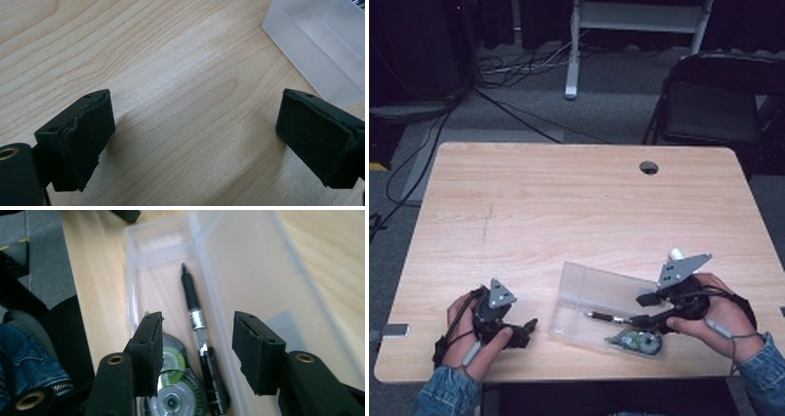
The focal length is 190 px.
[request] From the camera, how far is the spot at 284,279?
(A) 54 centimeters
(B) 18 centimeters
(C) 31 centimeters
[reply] (B)
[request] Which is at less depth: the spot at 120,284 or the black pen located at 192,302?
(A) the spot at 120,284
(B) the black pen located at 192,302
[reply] (B)
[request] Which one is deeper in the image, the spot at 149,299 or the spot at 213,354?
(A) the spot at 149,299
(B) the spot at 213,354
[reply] (A)
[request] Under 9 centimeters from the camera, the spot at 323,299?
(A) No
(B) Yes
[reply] (A)
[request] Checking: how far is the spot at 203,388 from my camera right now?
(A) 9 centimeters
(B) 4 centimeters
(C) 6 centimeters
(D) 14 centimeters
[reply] (D)
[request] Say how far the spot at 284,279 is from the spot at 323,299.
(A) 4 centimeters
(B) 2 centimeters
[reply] (A)
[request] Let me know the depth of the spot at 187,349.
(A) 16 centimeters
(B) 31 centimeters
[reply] (A)
